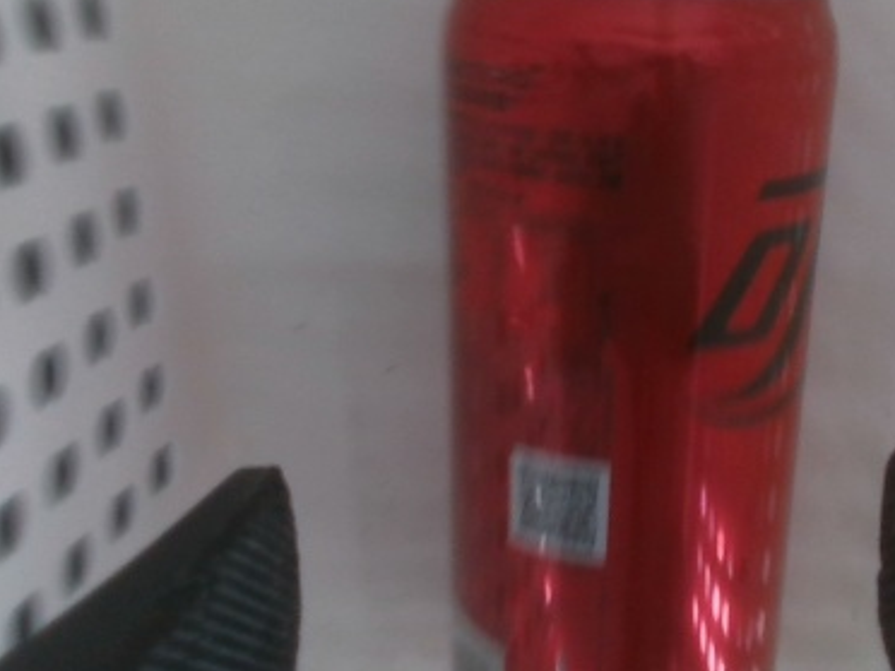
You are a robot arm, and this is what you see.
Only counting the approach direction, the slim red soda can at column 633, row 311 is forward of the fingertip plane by 4.3 centimeters.
